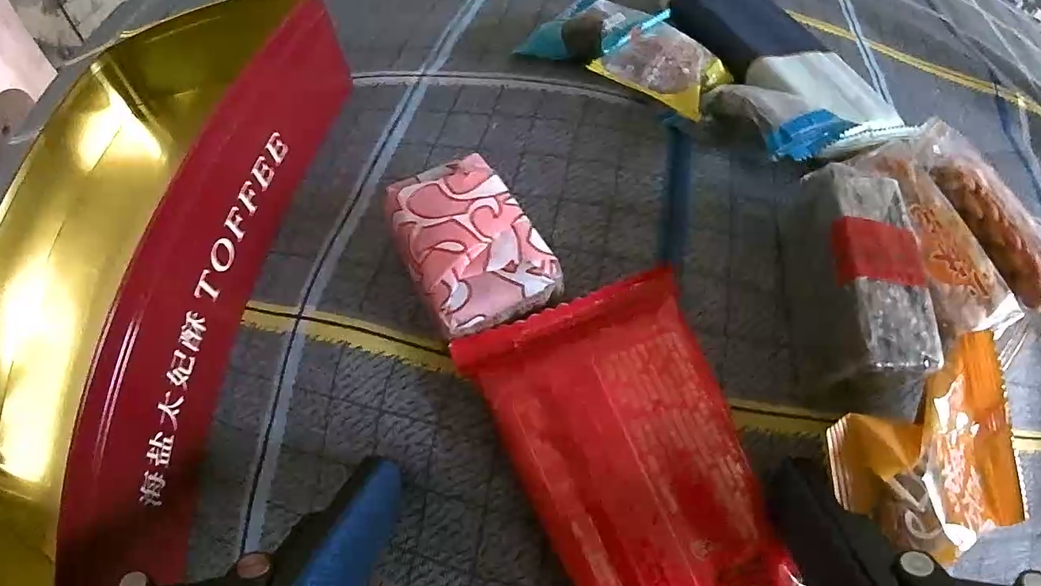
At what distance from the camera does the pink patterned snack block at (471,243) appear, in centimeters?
Around 11.4cm.

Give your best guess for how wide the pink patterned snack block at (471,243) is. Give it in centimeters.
Around 3.3cm.

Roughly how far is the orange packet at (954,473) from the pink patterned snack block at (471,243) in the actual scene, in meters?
Around 0.140m.

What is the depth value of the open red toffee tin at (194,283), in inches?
Around 4.0in.

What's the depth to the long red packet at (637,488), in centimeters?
Around 10.3cm.

